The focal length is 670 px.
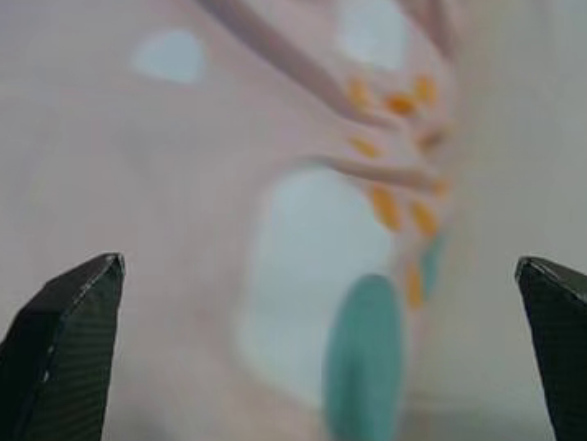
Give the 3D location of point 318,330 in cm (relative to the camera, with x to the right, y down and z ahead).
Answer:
(0.7, 2.9, 18.0)

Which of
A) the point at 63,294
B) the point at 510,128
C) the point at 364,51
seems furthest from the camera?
the point at 510,128

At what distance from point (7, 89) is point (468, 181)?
0.602 feet

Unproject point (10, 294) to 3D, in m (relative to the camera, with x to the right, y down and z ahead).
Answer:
(-0.075, 0.020, 0.176)

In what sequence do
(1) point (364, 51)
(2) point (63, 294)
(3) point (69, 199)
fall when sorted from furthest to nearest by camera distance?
1. (1) point (364, 51)
2. (3) point (69, 199)
3. (2) point (63, 294)

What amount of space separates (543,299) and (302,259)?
8.7 cm

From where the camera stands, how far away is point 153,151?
0.19m

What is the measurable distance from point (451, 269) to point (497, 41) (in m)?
0.15

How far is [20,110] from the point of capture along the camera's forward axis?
19.5 cm

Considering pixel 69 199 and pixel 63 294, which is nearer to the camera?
pixel 63 294

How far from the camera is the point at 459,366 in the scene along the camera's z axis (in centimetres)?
23.3

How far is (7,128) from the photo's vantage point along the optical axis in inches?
7.54

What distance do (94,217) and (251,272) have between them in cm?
4.7

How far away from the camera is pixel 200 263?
17.8 cm

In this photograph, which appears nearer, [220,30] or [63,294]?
[63,294]

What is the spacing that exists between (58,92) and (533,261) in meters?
0.15

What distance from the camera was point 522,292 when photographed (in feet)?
0.38

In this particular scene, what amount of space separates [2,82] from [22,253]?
0.06 m

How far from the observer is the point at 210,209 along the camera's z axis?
0.614 feet

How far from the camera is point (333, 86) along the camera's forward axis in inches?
8.50

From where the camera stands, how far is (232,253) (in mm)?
181

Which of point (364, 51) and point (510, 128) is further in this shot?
point (510, 128)

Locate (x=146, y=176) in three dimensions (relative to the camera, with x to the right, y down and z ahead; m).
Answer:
(-0.042, -0.013, 0.189)
